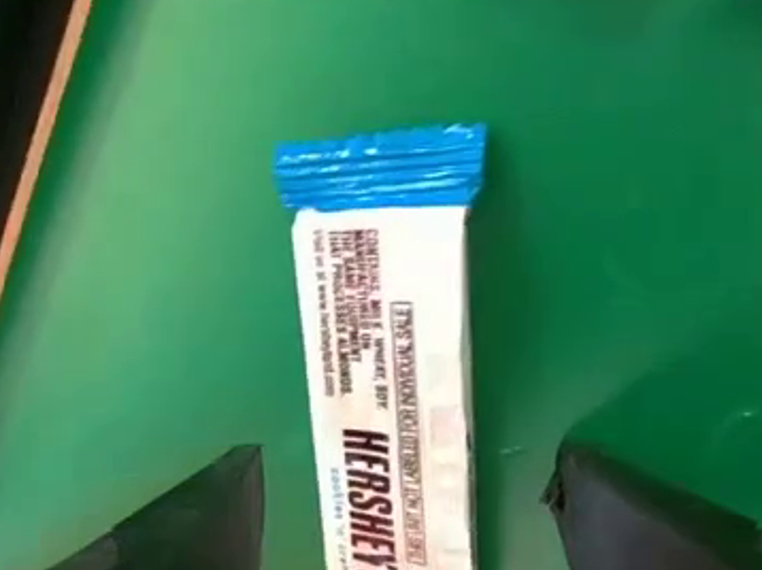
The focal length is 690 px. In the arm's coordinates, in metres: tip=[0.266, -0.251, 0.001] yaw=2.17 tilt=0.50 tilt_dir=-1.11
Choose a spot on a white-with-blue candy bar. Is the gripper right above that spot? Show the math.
White-with-blue candy bar: pixel (388, 388)
Where the gripper would land: (424, 470)
Offset right in the picture ≈ -0.006 m
Offset up in the picture ≈ 0.014 m
Picture right, in the arm's axes = (cos(yaw), sin(yaw)) = (cos(2.17), sin(2.17)) = (-0.564, 0.826)
Picture up, in the arm's axes = (-sin(yaw), cos(yaw)) = (-0.826, -0.564)
Move = offset right × picture right + offset up × picture up = -0.006 × (-0.564, 0.826) + 0.014 × (-0.826, -0.564) = (-0.008, -0.013) m
Target = tip + move = (0.266, -0.251) + (-0.008, -0.013) = (0.258, -0.264) m
Distance to move = √((-0.008)² + (-0.013)²) = 0.015 m
Lined up (within 0.02 m)? 0.015 < 0.02, so yes
